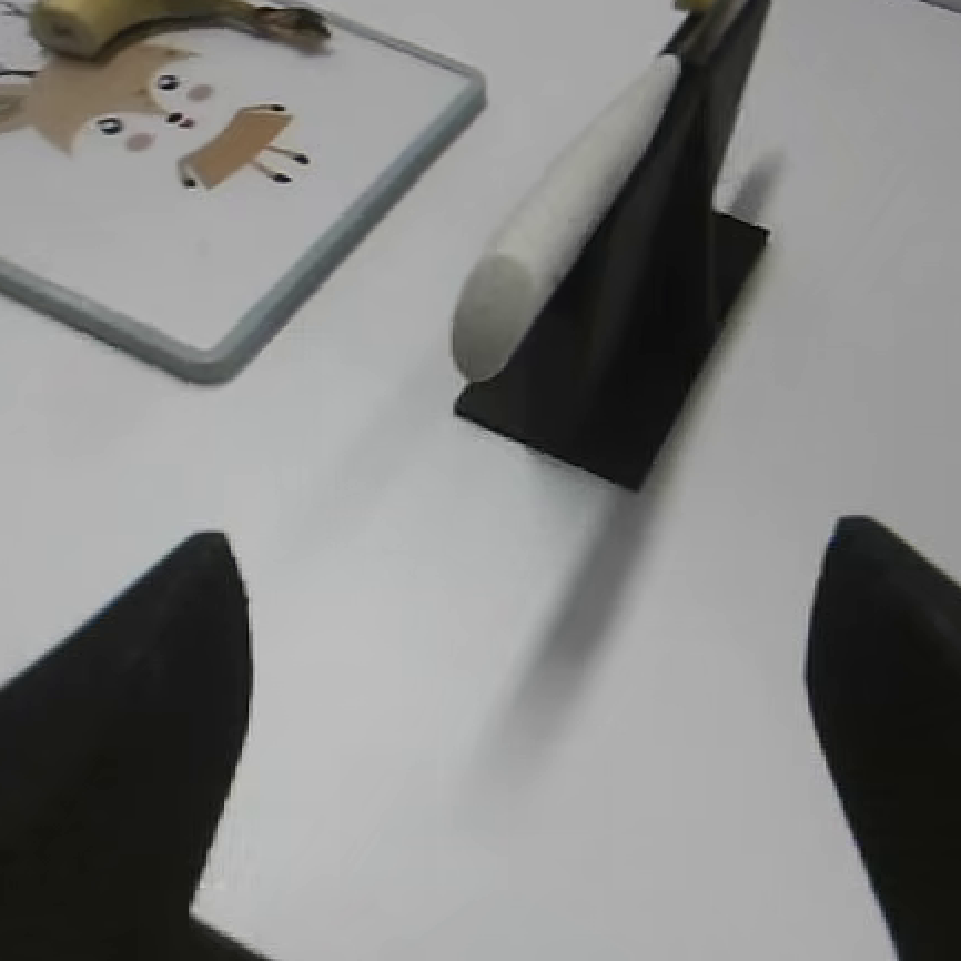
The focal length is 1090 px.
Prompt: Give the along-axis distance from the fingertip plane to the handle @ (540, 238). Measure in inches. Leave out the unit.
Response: 6.2

